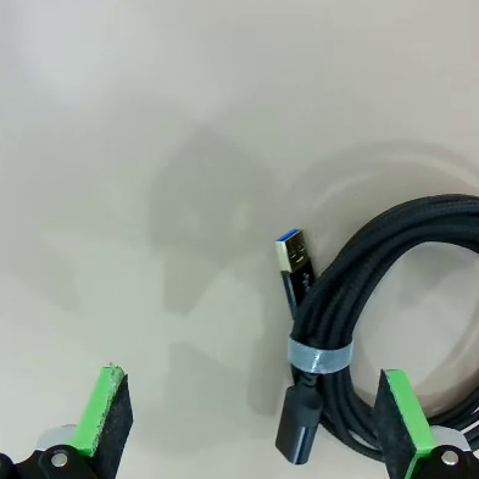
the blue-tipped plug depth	16 cm
